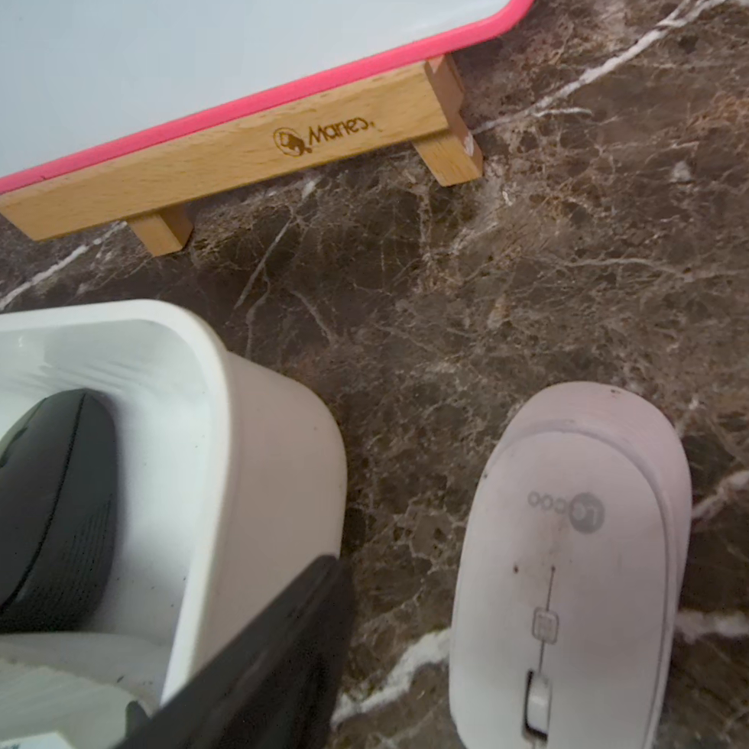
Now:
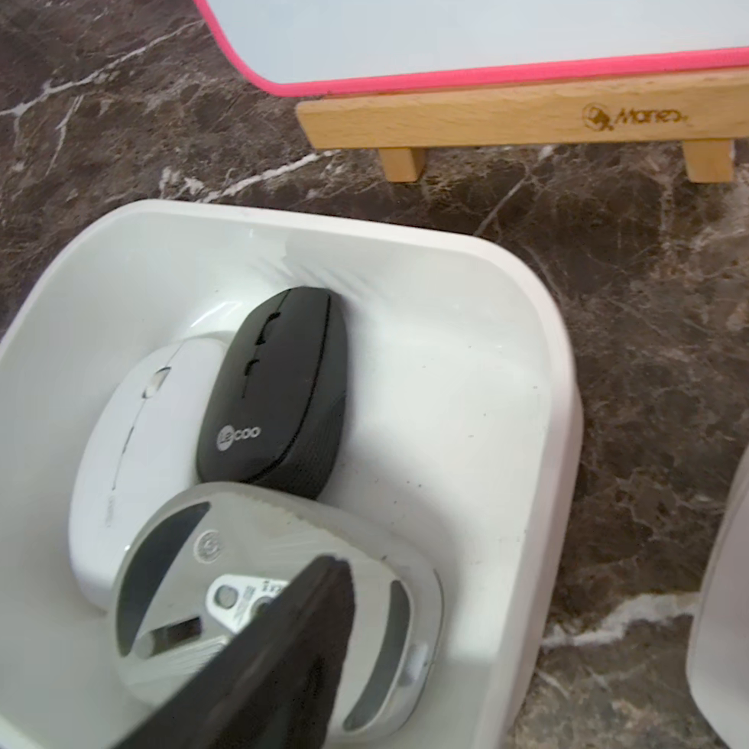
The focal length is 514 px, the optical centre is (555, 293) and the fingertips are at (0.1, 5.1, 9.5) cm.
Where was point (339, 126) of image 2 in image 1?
[46, 211]
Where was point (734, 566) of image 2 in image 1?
[472, 584]
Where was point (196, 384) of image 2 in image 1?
out of view
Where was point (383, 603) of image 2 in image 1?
[118, 731]
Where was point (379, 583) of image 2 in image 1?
[110, 711]
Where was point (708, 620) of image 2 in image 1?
[457, 652]
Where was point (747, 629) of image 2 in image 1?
[493, 650]
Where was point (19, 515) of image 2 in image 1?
out of view
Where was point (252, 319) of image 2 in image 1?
[2, 442]
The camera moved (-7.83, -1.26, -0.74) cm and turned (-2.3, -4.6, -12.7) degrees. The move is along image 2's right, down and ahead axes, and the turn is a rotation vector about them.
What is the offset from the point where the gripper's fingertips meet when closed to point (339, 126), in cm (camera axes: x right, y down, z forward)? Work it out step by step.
Same point in image 1: (46, 211)
Lens distortion: small
Without the rotation = (46, 211) rotated by (2.3, 4.6, 12.7) degrees = (147, 97)
Shift in x = 147 − 339 = -192 px
Pixels from centre = 147 − 555 = -408 px
Depth = (focal length × move right − pixels from centre × move ahead) / shift = (514 × (-7.83) − (-408) × (-0.74)) / (-192) = (-4024.62 − 301.92) / (-192) = -4326.54 / (-192) = 22.5 cm
Right of the camera ≈ -9.5 cm
Down from the camera ≈ -6.8 cm
From the fingertips = (right, down, depth) − fingertips = (-9.5, -6.8, 22.5) − (0.1, 5.1, 9.5) = (-9.6, -11.9, 13.0) cm
Is that point where the fingertips would close? no
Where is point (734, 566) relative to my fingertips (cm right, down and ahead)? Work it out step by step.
Same point in image 1: (472, 584)
Lens distortion: small
Without the rotation = (472, 584) rotated by (2.3, 4.6, 12.7) degrees = (457, 534)
Shift in x = 457 − 734 = -277 px
Pixels from centre = 457 − 555 = -98 px
Depth = (focal length × move right − pixels from centre × move ahead) / shift = (514 × (-7.83) − (-98) × (-0.74)) / (-277) = (-4024.62 − 72.52) / (-277) = -4097.14 / (-277) = 14.8 cm
Right of the camera ≈ 5.1 cm
Down from the camera ≈ 7.3 cm
From the fingertips = (right, down, depth) − fingertips = (5.1, 7.3, 14.8) − (0.1, 5.1, 9.5) = (5.0, 2.2, 5.3) cm
Is that point where the fingertips would close? no
